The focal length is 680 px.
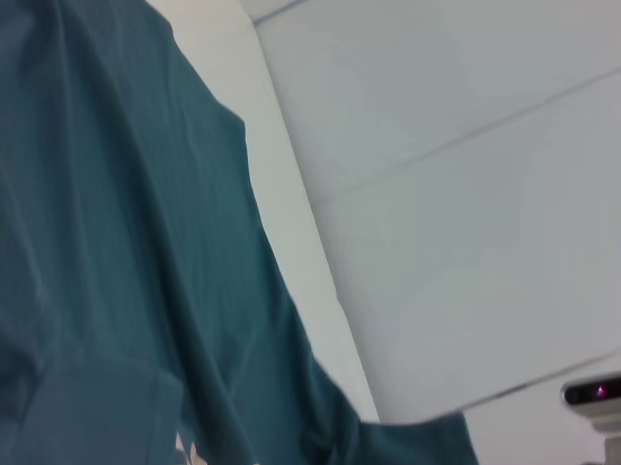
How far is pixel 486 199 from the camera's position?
1.025m

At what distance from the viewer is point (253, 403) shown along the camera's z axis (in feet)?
1.553

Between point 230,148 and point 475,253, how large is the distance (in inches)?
17.52

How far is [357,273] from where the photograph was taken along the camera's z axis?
105.3 centimetres

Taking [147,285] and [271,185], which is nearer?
[147,285]

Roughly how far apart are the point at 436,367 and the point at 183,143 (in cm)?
54.1

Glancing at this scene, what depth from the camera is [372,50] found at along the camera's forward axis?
1.182 m

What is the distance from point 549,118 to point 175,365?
0.817 meters

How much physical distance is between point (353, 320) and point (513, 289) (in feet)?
0.769

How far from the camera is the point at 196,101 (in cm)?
67.9

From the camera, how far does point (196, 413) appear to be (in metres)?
0.388

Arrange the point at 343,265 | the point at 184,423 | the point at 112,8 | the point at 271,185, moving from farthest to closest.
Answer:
1. the point at 343,265
2. the point at 271,185
3. the point at 112,8
4. the point at 184,423

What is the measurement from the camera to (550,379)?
2.987ft

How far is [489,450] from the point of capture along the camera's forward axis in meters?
0.906

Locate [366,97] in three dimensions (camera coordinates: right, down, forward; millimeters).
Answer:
(95, -228, 1155)

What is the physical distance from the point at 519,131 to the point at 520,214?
0.447ft

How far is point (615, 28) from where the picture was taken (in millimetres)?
1050

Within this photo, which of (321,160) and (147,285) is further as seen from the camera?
(321,160)

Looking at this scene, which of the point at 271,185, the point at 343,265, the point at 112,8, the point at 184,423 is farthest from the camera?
the point at 343,265

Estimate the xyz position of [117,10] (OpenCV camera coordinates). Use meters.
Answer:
(-0.154, -0.178, 0.558)

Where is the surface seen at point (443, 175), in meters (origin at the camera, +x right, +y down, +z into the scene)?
(0.206, -0.089, 1.062)

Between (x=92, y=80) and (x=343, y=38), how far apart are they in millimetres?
839

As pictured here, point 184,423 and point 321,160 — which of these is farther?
point 321,160
